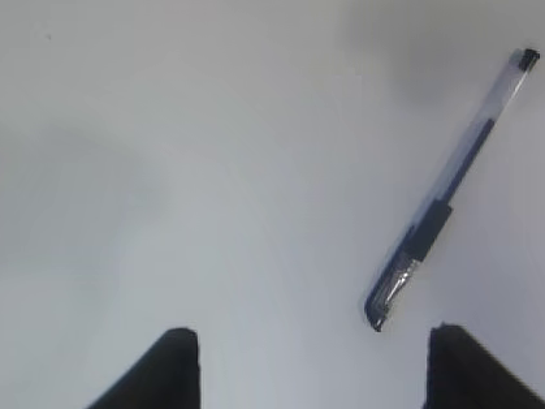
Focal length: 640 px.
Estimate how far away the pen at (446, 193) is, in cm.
29.8
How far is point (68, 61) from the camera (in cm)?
31.9
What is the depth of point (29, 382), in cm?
31.5
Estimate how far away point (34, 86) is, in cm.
31.9
